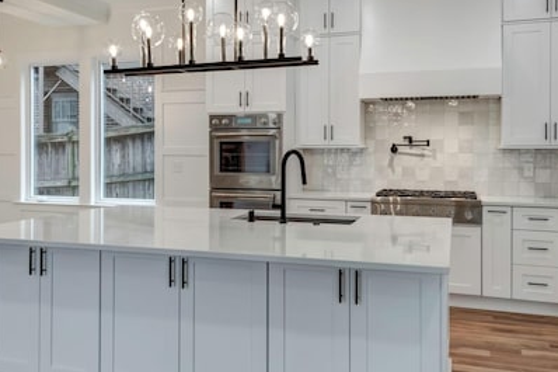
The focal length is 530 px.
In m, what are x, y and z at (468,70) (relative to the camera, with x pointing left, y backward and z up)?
(-1.59, -4.33, 0.96)

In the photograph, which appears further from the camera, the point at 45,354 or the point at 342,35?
the point at 342,35

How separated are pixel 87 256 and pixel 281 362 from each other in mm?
1109

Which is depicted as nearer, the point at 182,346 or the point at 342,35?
the point at 182,346

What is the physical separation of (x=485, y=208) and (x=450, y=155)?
74cm

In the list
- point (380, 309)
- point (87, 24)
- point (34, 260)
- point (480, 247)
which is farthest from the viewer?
point (87, 24)

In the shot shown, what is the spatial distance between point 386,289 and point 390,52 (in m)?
3.00

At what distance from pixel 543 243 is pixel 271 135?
2.44m

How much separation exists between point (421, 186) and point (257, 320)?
117 inches

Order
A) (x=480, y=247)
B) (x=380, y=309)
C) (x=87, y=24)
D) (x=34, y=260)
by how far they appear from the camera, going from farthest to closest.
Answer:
(x=87, y=24) > (x=480, y=247) > (x=34, y=260) > (x=380, y=309)

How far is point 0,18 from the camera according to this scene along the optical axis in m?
6.39

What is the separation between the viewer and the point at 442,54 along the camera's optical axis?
4536 mm

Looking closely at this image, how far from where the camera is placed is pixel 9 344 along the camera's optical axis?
9.50ft

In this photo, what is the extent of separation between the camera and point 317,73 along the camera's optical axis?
4866mm

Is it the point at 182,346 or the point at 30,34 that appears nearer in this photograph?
the point at 182,346

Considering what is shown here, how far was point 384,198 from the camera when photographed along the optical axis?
444 centimetres

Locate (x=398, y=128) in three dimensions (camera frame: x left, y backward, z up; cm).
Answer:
(-114, -498, 55)

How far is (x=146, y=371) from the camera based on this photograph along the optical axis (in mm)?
2635

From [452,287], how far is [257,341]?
248cm

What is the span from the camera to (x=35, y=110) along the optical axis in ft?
21.6

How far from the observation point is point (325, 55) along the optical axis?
4824mm

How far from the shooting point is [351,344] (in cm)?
228

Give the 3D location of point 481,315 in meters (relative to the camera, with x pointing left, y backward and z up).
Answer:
(-1.63, -4.28, -1.03)
